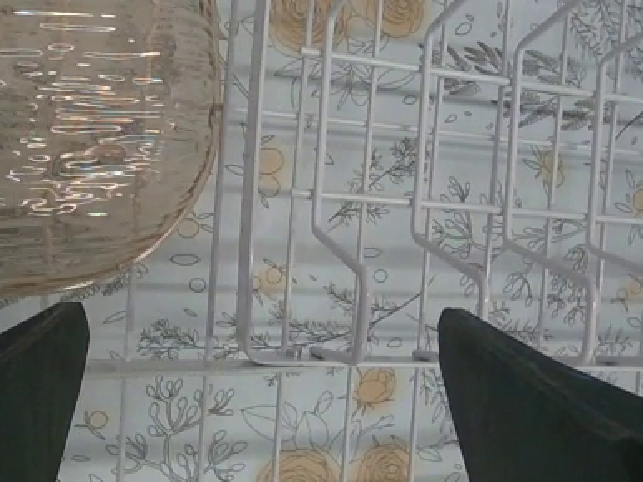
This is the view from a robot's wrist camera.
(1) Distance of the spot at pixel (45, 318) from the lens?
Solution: 12.8 cm
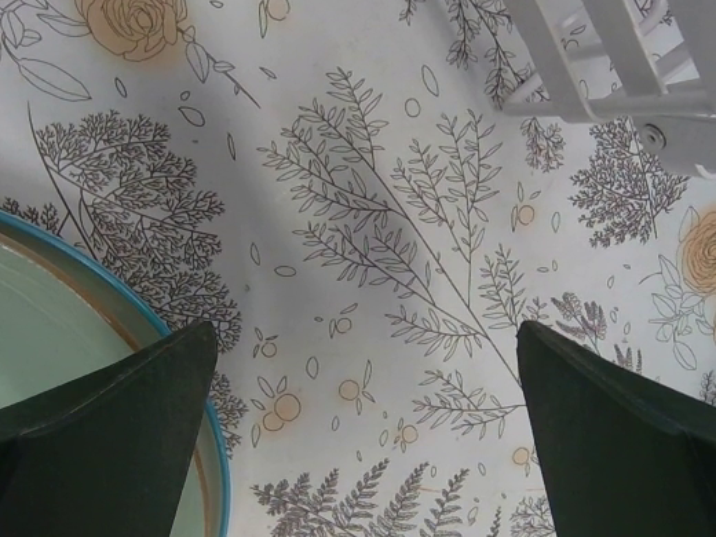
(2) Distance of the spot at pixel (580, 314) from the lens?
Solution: 22.8 cm
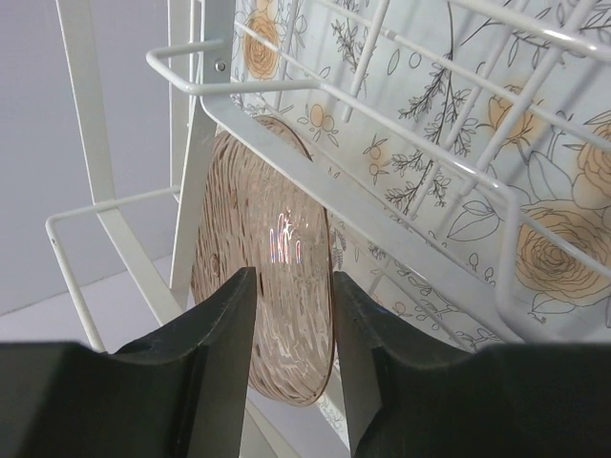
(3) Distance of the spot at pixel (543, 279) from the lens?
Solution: 14.9 cm
